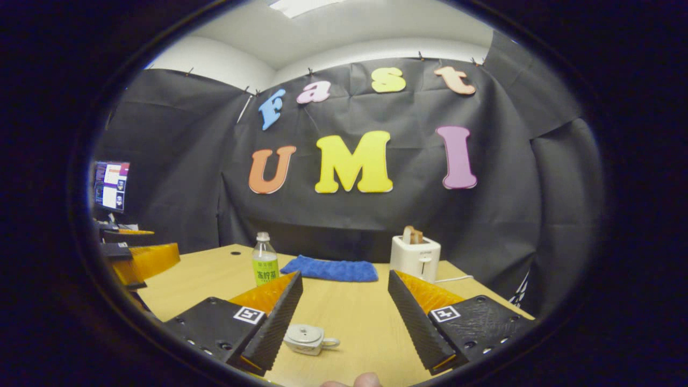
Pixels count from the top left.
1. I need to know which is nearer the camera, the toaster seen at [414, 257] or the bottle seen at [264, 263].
The bottle
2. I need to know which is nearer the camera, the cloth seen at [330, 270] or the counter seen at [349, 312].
The counter
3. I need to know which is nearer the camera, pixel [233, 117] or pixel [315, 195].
Pixel [315, 195]
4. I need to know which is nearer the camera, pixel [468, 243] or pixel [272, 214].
Pixel [468, 243]
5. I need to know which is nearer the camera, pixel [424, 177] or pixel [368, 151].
Pixel [424, 177]
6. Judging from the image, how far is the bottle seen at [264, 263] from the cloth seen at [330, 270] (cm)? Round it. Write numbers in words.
Thirty-four centimetres
